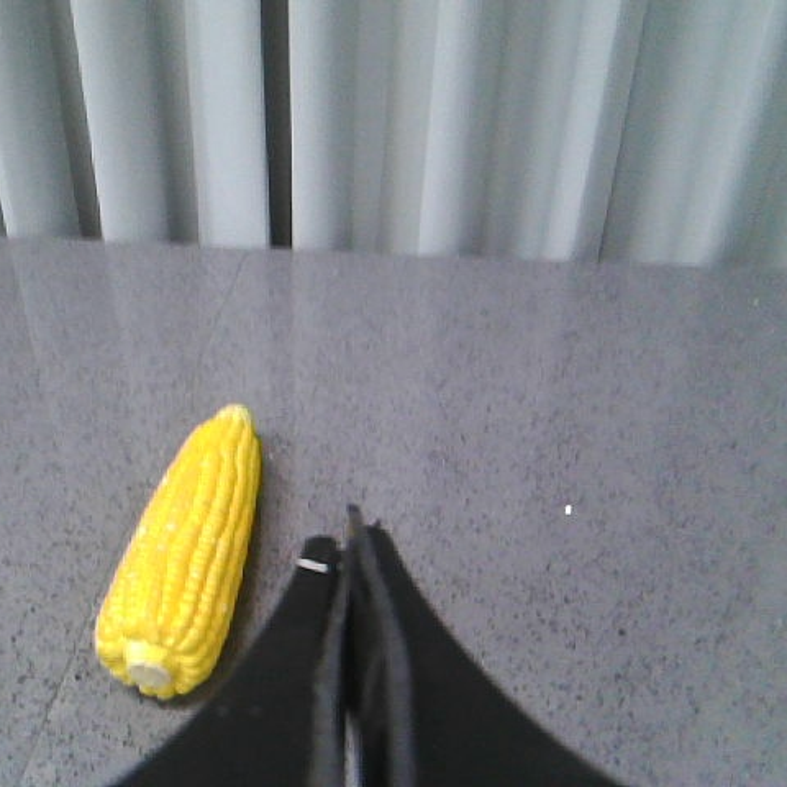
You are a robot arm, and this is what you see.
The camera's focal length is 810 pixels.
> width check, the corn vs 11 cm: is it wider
no
